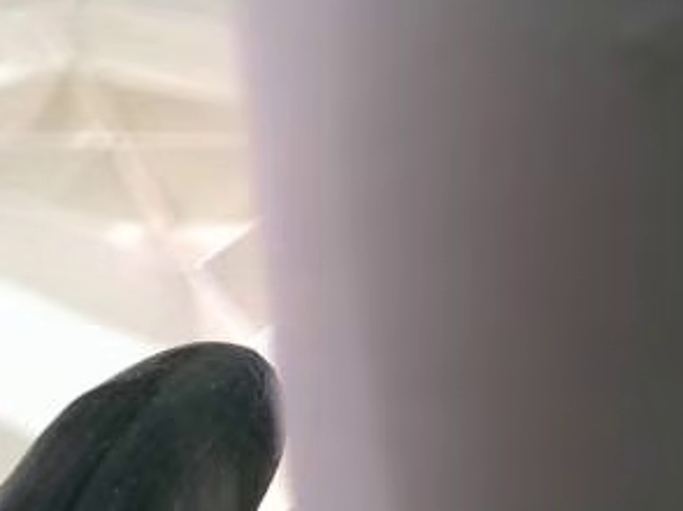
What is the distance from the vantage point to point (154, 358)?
103mm

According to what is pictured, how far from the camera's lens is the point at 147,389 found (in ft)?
0.32

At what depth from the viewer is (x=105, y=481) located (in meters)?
0.07

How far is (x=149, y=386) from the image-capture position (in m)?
0.10

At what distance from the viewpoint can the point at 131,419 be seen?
77 millimetres

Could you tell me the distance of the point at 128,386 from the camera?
0.329 feet

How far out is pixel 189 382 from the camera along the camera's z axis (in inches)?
3.48
